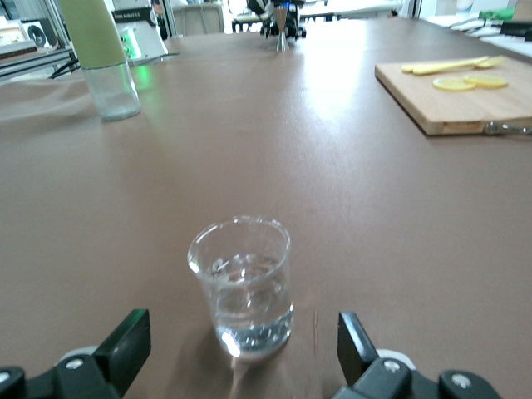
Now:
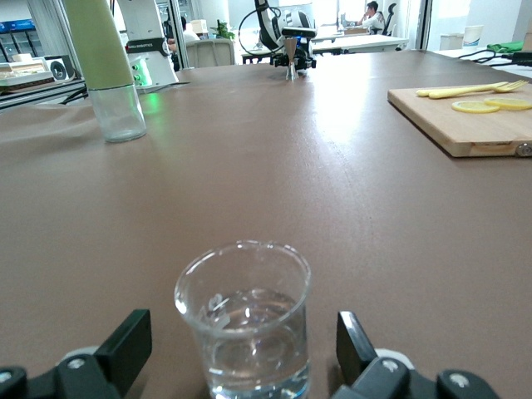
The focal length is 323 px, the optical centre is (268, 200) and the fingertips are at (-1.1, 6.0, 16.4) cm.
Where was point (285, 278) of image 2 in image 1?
[271, 245]
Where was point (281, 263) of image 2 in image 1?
[268, 234]
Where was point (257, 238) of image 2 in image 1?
[249, 213]
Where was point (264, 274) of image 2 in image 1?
[255, 242]
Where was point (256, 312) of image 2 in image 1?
[249, 272]
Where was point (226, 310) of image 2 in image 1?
[226, 271]
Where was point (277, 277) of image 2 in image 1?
[265, 244]
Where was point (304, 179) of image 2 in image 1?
[292, 156]
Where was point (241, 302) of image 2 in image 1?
[238, 264]
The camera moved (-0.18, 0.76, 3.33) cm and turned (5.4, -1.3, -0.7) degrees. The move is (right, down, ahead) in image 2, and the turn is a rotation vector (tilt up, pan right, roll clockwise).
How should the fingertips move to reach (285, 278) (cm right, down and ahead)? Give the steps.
Same point in image 1: (271, 245)
Lens distortion: small
With the camera's turn undone = (271, 245) rotated by (-5.4, 1.3, 0.7) degrees = (278, 277)
Disparity in x = 278 - 285 = -7 px, too small to triangulate
Depth ~ 19.0 cm
Right of the camera = (x - centre x) * depth / focal length = (285 - 268) * 19.0 / 323 = 1.0 cm
Down from the camera = (y - centre y) * depth / focal length = (278 - 200) * 19.0 / 323 = 4.6 cm
From the fingertips = (right, down, depth) - fingertips = (1.0, 4.6, 19.0) - (-1.1, 6.0, 16.4) = (2.1, -1.4, 2.6) cm
Between the fingers? no
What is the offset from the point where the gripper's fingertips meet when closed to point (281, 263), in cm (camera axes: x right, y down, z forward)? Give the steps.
Same point in image 1: (268, 234)
Lens distortion: small
With the camera's turn undone = (268, 234) rotated by (-5.4, 1.3, 0.7) degrees = (275, 265)
Disparity in x = 275 - 281 = -6 px, too small to triangulate
Depth ~ 19.9 cm
Right of the camera = (x - centre x) * depth / focal length = (281 - 268) * 19.9 / 323 = 0.8 cm
Down from the camera = (y - centre y) * depth / focal length = (263 - 200) * 19.9 / 323 = 3.9 cm
From the fingertips = (right, down, depth) - fingertips = (0.8, 3.9, 19.9) - (-1.1, 6.0, 16.4) = (1.9, -2.1, 3.5) cm
Between the fingers? no
